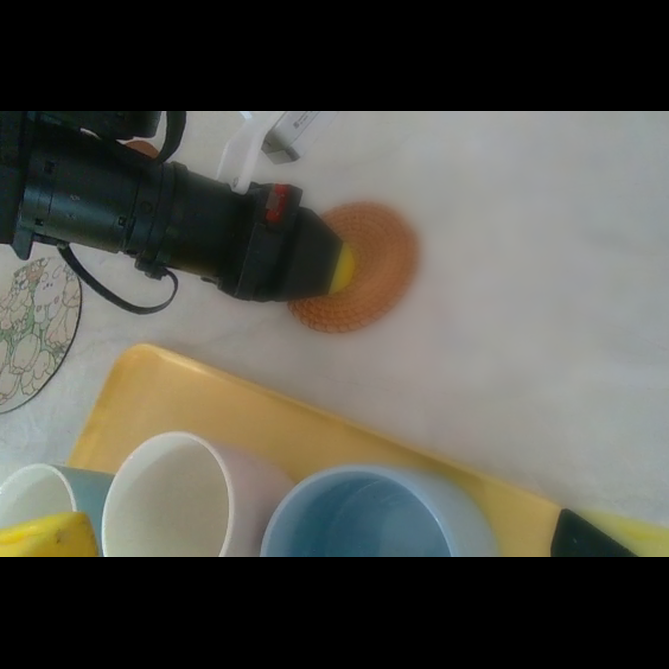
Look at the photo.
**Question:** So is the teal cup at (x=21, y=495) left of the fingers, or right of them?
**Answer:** left

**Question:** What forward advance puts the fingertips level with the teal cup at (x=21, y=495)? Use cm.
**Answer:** 14.8 centimetres

